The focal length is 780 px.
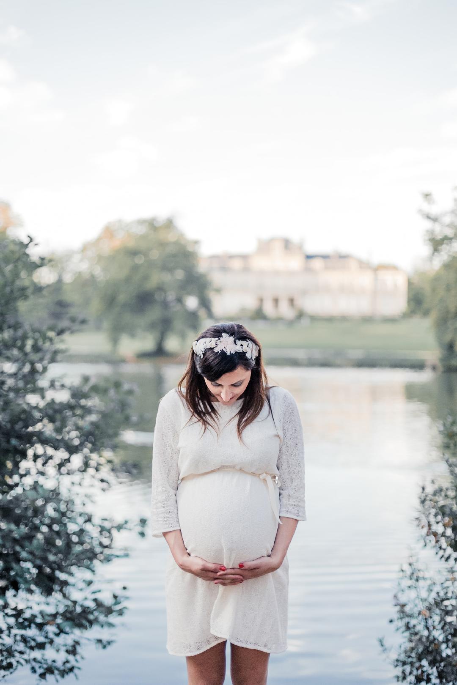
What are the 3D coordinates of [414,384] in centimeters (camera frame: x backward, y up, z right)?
(-1986, -108, 475)

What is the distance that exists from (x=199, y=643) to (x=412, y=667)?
1.63 meters

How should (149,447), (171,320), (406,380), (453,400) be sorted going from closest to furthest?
(149,447) < (453,400) < (406,380) < (171,320)

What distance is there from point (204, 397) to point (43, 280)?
276 cm

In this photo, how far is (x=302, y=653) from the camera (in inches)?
145

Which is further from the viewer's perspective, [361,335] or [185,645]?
[361,335]

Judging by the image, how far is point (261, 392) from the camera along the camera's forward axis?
2.10m

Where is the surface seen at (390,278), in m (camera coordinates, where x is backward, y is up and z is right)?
(-67.56, 5.56, 14.07)

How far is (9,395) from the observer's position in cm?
372

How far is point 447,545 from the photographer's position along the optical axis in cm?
319

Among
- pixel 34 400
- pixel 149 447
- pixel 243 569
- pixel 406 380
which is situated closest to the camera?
pixel 243 569

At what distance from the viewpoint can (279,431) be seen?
209 centimetres

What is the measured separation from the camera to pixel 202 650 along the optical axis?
81.3 inches

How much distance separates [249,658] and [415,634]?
143cm

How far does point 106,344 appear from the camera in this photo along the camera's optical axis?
4238 cm

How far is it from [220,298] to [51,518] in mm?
59700

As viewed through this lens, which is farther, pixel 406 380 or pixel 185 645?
pixel 406 380

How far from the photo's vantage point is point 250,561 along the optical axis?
202 centimetres

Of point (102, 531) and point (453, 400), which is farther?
point (453, 400)

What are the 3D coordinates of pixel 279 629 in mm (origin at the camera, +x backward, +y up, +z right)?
(-2066, -762, 136)

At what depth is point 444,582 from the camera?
10.9 feet

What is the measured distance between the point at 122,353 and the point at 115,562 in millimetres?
32697

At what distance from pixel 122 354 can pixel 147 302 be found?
2.84 metres
